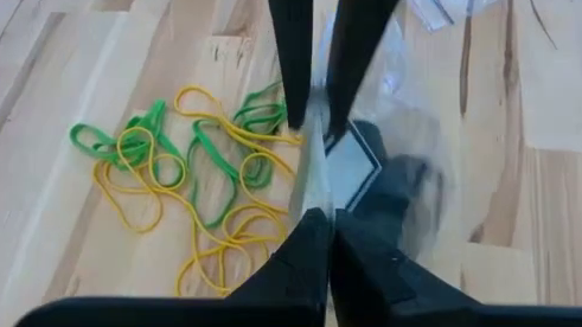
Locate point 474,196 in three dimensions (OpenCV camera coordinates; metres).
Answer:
(0.124, 0.022, 0.258)

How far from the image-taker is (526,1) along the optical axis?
31.6cm

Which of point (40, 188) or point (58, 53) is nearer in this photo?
point (40, 188)

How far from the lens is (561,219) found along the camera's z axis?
0.803 feet

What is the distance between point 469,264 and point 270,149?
0.157m

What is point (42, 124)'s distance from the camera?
0.332 metres

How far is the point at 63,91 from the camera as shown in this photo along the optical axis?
34.3cm

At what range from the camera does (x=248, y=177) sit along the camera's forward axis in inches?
11.23

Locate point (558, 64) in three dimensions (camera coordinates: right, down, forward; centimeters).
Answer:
(20.4, -7.6, 28.9)

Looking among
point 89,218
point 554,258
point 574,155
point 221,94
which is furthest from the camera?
point 221,94

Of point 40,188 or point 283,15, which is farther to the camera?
point 40,188

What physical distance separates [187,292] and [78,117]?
0.604ft

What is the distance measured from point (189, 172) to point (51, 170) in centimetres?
11.9

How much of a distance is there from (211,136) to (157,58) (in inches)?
4.01

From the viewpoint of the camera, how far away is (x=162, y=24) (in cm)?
36.0

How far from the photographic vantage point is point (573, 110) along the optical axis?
27.3 cm

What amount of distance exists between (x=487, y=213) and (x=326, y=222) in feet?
0.658

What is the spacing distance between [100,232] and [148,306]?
0.925 ft

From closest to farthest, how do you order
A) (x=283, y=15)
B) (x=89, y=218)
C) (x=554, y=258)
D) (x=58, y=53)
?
(x=283, y=15) → (x=554, y=258) → (x=89, y=218) → (x=58, y=53)

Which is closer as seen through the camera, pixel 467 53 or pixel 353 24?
pixel 353 24

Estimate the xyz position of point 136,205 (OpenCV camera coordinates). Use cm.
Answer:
(-11.6, 3.2, 28.9)

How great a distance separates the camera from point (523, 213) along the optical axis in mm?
249

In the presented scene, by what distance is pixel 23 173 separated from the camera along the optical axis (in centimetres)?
31.4
